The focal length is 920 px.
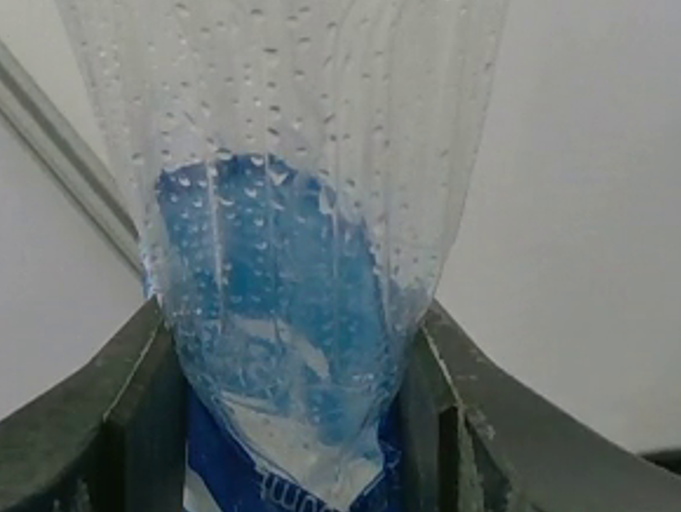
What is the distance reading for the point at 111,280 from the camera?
74.5 cm

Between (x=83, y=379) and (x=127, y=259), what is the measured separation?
66.3 cm

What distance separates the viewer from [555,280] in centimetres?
50.8

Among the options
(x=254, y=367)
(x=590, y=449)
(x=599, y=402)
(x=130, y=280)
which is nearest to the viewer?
(x=590, y=449)

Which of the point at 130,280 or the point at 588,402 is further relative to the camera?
the point at 130,280

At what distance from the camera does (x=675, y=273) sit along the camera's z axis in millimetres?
455

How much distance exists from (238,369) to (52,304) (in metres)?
0.624

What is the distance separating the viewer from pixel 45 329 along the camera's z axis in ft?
2.316

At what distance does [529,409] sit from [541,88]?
1.126ft

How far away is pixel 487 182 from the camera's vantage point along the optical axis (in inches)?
18.99

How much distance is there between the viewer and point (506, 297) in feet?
1.782

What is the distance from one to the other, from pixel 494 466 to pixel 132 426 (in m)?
0.036

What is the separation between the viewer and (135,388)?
0.100m

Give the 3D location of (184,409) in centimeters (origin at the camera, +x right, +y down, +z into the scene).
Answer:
(-2.1, 2.1, 12.5)

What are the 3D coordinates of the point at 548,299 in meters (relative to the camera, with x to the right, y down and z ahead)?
(0.116, 0.024, 0.522)

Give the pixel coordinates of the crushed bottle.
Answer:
[278, 95]

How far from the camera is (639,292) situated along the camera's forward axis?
0.478 meters

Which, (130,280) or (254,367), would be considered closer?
(254,367)
